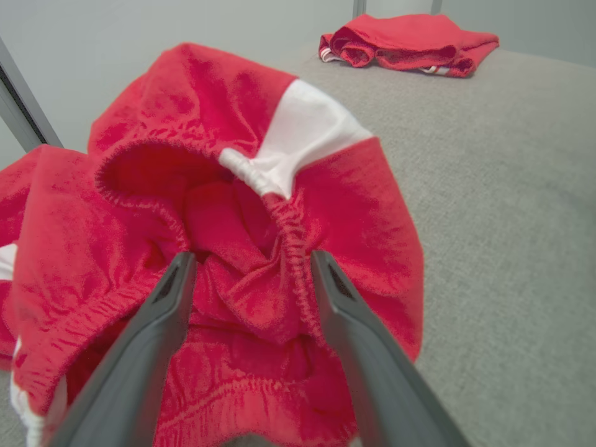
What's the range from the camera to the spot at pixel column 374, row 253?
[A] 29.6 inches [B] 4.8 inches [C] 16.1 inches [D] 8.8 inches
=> B
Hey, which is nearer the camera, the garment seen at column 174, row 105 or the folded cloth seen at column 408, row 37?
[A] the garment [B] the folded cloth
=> A
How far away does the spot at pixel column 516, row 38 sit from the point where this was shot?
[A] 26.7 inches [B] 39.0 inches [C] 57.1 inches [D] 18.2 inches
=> B
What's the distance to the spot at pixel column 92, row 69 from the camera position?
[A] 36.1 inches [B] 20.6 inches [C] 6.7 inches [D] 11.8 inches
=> B
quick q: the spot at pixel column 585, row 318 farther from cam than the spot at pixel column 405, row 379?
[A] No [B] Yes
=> B
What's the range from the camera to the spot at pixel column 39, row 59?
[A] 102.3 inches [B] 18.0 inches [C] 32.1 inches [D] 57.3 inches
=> B
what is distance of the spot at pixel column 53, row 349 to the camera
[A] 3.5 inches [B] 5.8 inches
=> A
